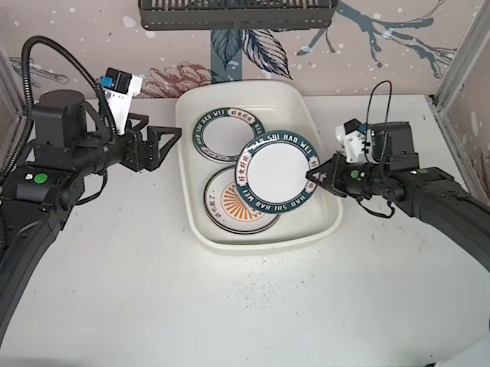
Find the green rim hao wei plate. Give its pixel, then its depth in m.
(220, 132), 1.159 m
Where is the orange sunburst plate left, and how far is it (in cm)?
(227, 208), 99.7 cm
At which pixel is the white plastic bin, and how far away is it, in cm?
(248, 150), 95.9 cm
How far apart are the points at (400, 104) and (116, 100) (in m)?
0.880
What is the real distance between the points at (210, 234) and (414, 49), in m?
0.714
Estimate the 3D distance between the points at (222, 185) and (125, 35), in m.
0.452
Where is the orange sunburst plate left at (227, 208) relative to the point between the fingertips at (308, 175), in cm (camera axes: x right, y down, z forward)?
-16.1, 8.2, 9.6
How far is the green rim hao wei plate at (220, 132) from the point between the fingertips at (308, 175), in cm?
32.3
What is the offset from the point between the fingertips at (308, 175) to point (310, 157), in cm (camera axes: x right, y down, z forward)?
0.7, -3.7, 0.9
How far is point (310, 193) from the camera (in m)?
0.878
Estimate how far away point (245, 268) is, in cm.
92.8
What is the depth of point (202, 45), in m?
1.152
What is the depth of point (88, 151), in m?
0.617
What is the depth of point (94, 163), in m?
0.627
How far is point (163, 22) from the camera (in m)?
0.926
